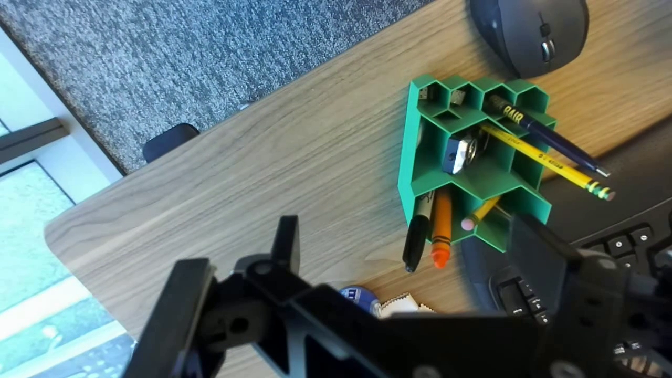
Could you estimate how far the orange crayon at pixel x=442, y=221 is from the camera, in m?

0.307 m

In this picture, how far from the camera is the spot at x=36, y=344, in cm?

144.1 cm

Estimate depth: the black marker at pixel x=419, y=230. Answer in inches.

11.6 in

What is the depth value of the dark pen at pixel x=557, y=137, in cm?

26.5 cm

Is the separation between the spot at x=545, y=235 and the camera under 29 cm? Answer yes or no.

yes

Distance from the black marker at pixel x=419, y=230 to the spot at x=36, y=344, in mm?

1734 mm

